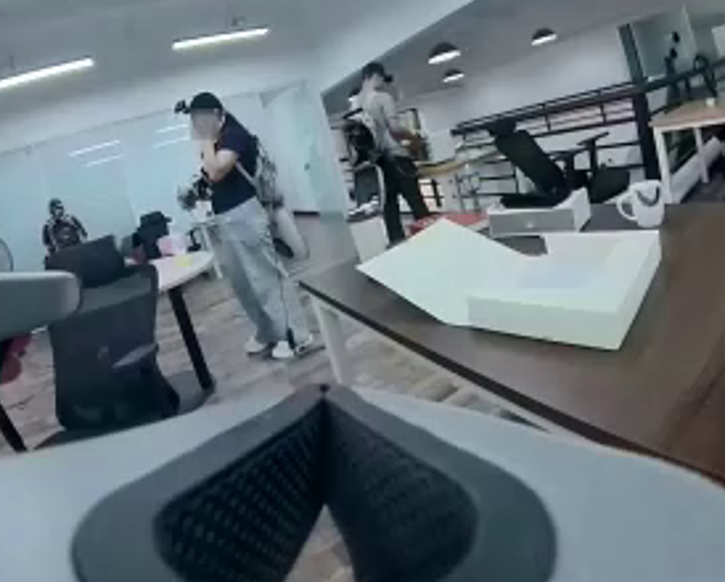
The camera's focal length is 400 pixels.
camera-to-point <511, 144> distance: 2.64 m
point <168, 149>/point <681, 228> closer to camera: point <681, 228>
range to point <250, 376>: 2.34 m
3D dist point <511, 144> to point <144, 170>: 4.71 m
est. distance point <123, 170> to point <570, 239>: 5.61 m
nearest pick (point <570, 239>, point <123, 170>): point <570, 239>
